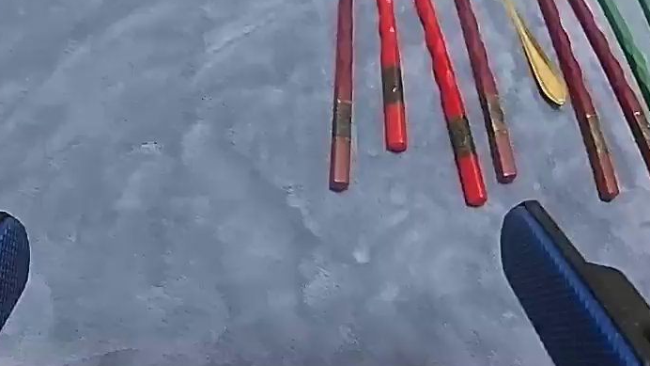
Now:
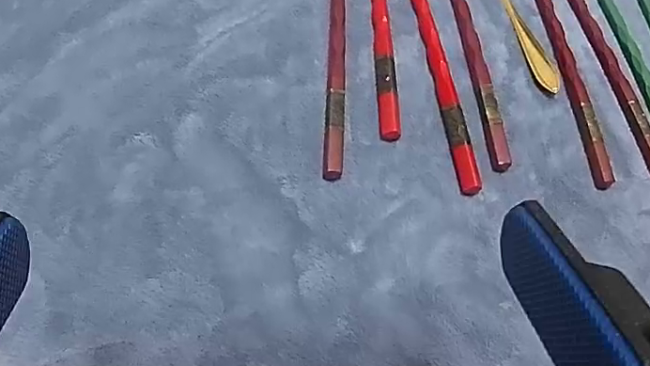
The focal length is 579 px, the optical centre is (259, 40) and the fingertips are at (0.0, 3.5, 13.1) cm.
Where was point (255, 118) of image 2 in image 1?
[261, 127]
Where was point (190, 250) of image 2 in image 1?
[195, 257]
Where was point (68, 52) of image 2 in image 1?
[75, 59]
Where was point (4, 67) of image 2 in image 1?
[11, 73]
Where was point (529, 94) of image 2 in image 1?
[534, 105]
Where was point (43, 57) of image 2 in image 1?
[51, 64]
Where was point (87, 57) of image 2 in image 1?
[95, 65]
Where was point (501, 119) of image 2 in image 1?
[506, 130]
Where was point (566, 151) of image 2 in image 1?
[571, 162]
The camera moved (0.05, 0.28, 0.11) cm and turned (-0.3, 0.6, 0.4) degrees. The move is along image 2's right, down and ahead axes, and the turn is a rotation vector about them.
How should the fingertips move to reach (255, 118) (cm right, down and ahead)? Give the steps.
In image 1: (261, 127)
Lens distortion: small
Corrected for the turn = (261, 127) rotated by (0.3, -0.6, -0.4) degrees = (256, 124)
Shift in y = 124 - 118 = 6 px, too small to triangulate
Depth by eye ~ 25.0 cm
Right of the camera = (x - centre x) * depth / focal length = (255 - 259) * 25.0 / 579 = -0.2 cm
Down from the camera = (y - centre y) * depth / focal length = (118 - 40) * 25.0 / 579 = 3.4 cm
From the fingertips = (right, down, depth) - fingertips = (-0.2, 3.4, 25.0) - (0.0, 3.5, 13.1) = (-0.2, -0.1, 11.9) cm
Between the fingers? no
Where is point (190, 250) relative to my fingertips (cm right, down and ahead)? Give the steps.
In image 1: (195, 257)
Lens distortion: small
Corrected for the turn = (195, 257) rotated by (0.3, -0.6, -0.4) degrees = (190, 254)
Shift in y = 254 - 250 = 4 px, too small to triangulate
Depth by eye ~ 21.6 cm
Right of the camera ~ -2.7 cm
Down from the camera ~ 8.3 cm
From the fingertips = (right, down, depth) - fingertips = (-2.7, 8.3, 21.6) - (0.0, 3.5, 13.1) = (-2.7, 4.8, 8.5) cm
Between the fingers? no
